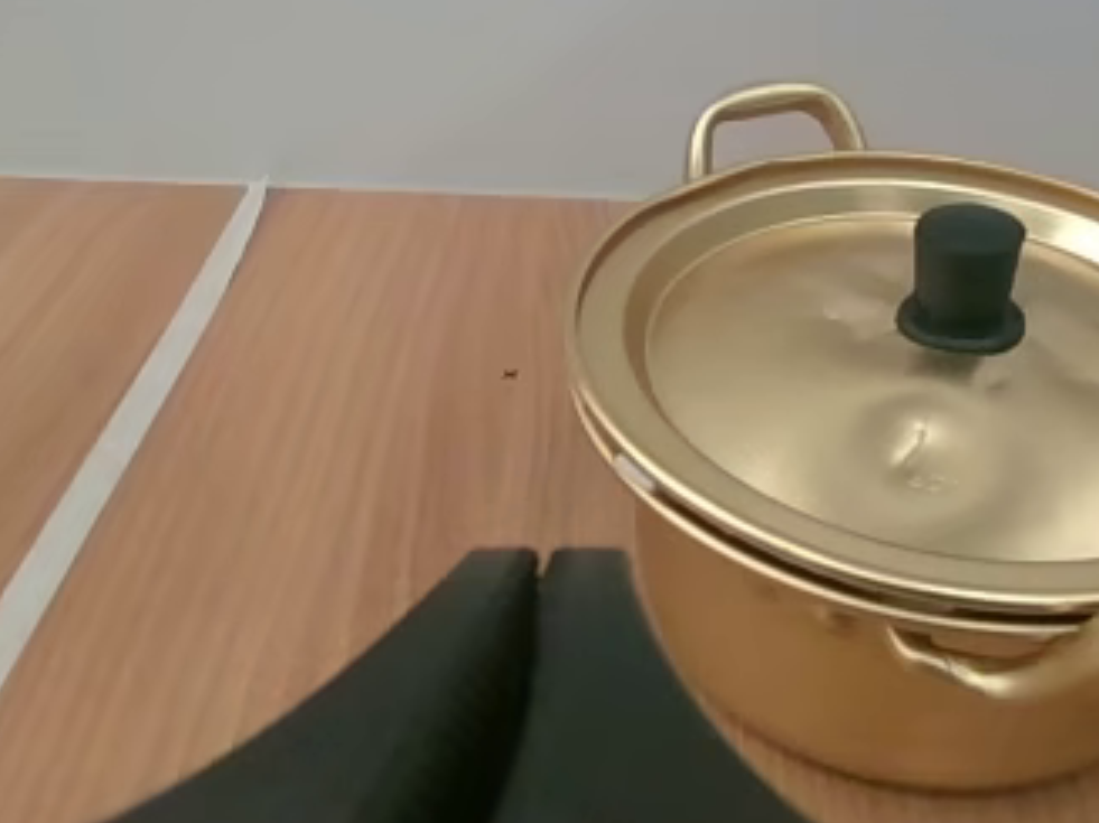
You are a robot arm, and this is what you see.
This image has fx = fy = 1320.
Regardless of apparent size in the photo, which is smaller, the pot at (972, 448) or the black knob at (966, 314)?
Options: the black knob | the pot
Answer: the black knob
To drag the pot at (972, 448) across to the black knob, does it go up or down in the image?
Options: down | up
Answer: up
